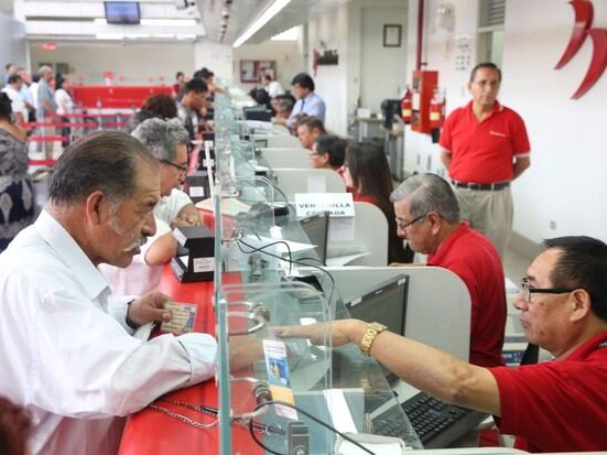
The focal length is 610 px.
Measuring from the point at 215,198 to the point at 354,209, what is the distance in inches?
41.9

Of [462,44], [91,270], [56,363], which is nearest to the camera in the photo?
[56,363]

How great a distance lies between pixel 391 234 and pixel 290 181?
77cm

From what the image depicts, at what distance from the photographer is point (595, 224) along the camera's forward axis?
15.8ft

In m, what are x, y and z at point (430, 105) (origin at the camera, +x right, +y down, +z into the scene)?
(1.72, -1.66, 8.31)

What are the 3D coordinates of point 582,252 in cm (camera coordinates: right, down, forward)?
(74, 7, 163)

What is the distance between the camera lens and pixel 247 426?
992 mm

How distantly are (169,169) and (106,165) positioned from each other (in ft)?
5.02

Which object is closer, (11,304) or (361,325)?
(11,304)

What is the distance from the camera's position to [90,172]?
140cm

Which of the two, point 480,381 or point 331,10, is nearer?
point 480,381

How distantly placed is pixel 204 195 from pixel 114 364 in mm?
3164

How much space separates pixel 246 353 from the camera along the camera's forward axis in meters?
1.06

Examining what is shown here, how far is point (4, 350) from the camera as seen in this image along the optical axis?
127cm

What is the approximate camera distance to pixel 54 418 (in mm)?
1332

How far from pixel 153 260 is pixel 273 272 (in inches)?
34.4

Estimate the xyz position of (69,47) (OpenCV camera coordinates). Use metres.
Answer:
(-8.79, -6.76, 22.68)

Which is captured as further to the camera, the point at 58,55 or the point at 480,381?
the point at 58,55

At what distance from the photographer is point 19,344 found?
1.27 metres

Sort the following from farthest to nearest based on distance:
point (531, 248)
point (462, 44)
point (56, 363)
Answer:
point (462, 44)
point (531, 248)
point (56, 363)

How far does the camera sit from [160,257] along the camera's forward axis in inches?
100

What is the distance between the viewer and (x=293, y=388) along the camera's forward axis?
1.07 m

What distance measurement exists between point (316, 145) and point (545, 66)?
93.6 inches
